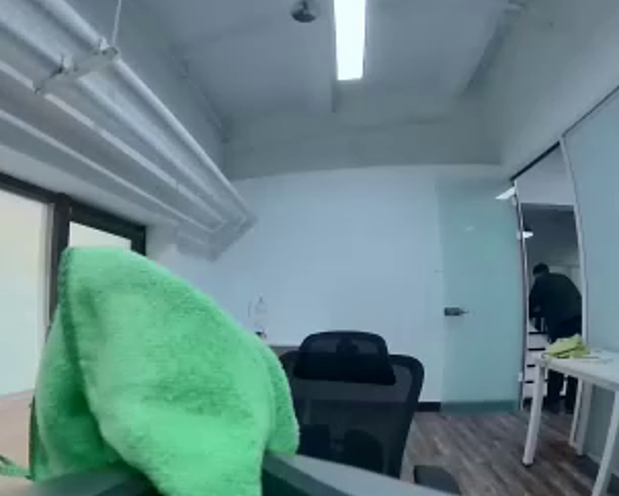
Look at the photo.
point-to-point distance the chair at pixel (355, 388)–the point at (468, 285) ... 9.7 ft.
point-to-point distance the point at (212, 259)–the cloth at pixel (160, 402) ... 12.2 ft.
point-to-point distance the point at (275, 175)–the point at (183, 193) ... 5.2 ft.
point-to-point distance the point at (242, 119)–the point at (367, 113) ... 5.3 ft.
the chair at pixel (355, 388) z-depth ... 3.6 ft.
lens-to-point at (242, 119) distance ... 13.4 ft.
